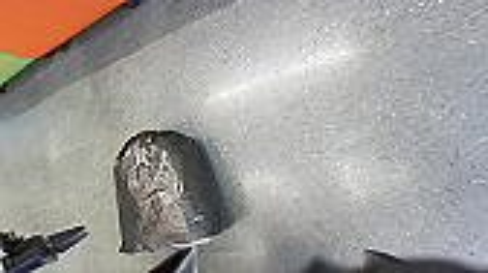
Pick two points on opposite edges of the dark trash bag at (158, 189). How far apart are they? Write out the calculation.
Physical span ≈ 26.6 cm
Opposite edges: (116, 194), (212, 184)
Apparent span = √((212 − 116)² + (194 − 184)²) = 97 px
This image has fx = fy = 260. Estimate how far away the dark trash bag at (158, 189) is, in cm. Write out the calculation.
Depth = focal length × physical span / apparent span = 260 × 26.6 / 97 = 71.3 cm
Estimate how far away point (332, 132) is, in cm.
64.1
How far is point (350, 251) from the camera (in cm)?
61.9
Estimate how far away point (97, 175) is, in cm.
107.8
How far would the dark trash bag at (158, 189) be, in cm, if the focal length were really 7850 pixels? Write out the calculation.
Depth = focal length × physical span / apparent span = 7850 × 26.6 / 97 = 2152.7 cm
